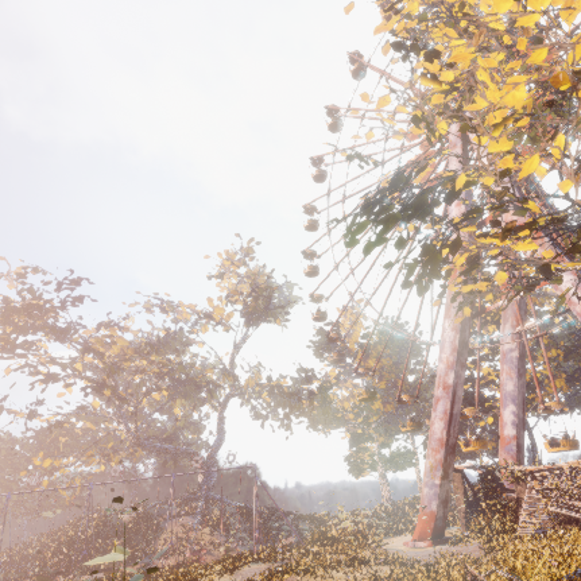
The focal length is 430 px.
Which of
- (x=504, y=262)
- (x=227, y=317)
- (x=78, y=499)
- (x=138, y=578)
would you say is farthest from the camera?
(x=78, y=499)

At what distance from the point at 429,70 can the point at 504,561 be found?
622 inches

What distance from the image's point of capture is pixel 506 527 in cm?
1856

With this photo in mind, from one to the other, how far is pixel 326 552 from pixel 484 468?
396 inches

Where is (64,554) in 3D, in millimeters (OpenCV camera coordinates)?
(-17976, 21385, 34445)

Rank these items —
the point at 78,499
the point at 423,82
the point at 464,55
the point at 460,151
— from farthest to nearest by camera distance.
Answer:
the point at 78,499 > the point at 460,151 > the point at 423,82 > the point at 464,55

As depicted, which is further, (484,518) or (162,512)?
(162,512)

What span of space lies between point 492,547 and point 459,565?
3587 millimetres

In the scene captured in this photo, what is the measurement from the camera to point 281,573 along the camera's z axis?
15.8 meters

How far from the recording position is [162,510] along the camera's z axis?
40026 mm

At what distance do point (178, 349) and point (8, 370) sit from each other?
16.5 metres

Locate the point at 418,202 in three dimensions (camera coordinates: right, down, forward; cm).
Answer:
(286, -186, 947)

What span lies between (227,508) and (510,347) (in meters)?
30.8

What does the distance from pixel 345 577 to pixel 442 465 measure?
991 centimetres

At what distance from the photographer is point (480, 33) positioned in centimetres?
799

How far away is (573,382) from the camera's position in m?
33.5

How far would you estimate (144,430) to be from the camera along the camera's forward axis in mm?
60386

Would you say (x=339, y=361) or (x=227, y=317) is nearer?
(x=339, y=361)

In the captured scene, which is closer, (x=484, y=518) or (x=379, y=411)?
(x=484, y=518)

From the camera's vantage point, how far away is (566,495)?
1795 centimetres

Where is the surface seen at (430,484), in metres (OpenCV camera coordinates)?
(7.98, 11.06, 22.67)

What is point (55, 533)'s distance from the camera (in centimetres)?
4462

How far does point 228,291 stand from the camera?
58.0 metres
